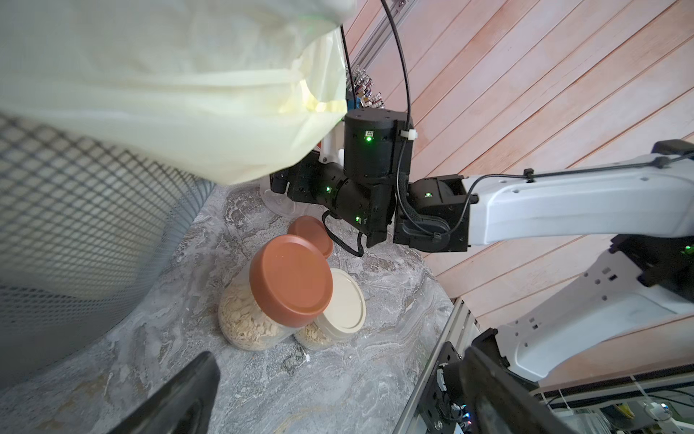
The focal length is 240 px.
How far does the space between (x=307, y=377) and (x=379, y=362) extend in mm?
137

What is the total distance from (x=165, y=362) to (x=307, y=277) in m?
0.146

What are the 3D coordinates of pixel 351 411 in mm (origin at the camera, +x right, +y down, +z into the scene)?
(14, 228, 311)

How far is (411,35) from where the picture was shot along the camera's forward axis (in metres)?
0.681

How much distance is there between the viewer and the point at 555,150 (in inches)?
22.14

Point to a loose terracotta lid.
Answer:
(311, 234)

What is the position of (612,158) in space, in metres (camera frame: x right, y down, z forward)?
(0.579, -0.128, 0.515)

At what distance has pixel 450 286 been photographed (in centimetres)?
73.6

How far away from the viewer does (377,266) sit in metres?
0.517

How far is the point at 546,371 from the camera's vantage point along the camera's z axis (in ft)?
1.123

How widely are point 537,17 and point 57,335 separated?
2.943 feet

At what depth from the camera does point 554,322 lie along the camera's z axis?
0.319 metres

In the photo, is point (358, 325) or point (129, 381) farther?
point (358, 325)

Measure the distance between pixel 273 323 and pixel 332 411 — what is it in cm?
16.2

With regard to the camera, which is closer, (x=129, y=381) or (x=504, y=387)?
(x=504, y=387)

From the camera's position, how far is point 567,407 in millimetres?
572

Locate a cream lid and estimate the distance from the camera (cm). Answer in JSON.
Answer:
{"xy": [344, 301], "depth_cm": 29.9}

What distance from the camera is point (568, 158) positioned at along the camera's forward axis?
1.815 ft

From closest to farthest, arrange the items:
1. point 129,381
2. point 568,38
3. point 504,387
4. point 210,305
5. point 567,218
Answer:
point 504,387 → point 129,381 → point 567,218 → point 210,305 → point 568,38
